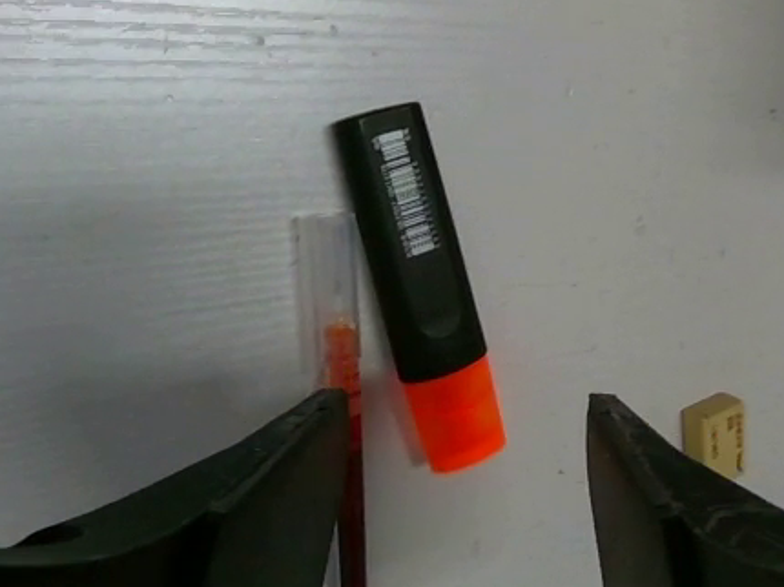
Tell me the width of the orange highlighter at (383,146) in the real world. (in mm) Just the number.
25

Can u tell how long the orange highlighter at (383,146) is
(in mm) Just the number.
103

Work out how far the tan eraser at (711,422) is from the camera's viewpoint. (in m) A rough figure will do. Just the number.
0.27

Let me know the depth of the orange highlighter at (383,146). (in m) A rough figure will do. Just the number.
0.18

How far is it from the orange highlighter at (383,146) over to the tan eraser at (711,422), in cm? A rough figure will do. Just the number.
16

